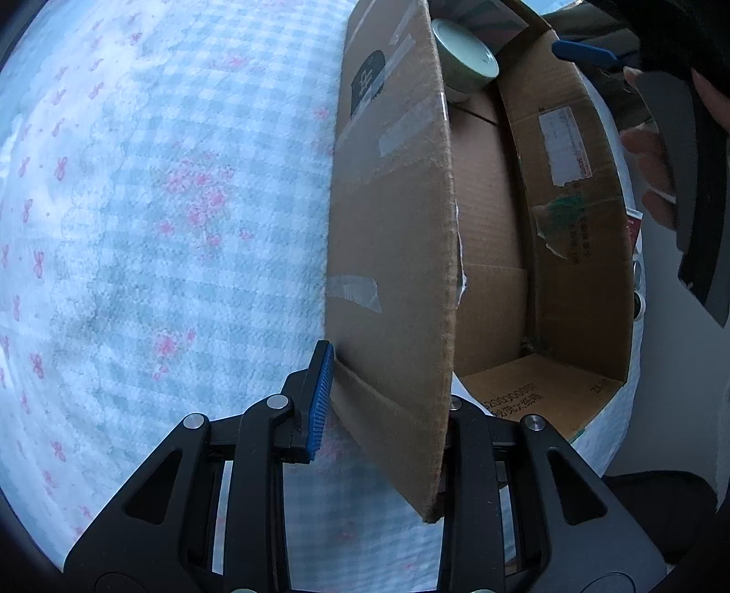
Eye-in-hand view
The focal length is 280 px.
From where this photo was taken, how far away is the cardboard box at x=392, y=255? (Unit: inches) I'd say 3.4 in.
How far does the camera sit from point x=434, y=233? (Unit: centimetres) Close to 6.8 cm.
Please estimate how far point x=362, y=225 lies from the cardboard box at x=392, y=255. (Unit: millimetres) Around 29 mm.
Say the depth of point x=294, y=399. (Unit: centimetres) I'd say 8.5 cm.
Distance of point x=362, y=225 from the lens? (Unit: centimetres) Point x=362, y=225 sits about 11.0 cm away.
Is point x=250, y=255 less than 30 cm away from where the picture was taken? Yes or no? Yes
